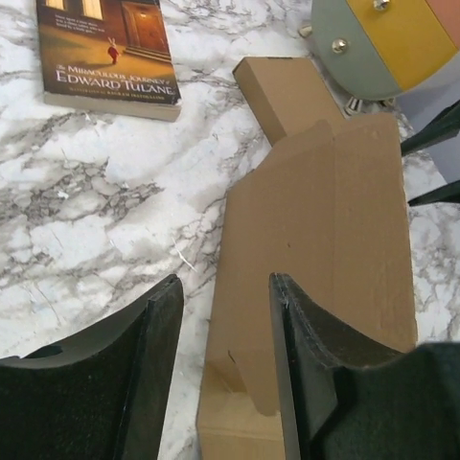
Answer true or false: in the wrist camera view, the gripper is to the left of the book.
false

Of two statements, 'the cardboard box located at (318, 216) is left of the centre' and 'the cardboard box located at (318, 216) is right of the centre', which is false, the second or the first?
the first

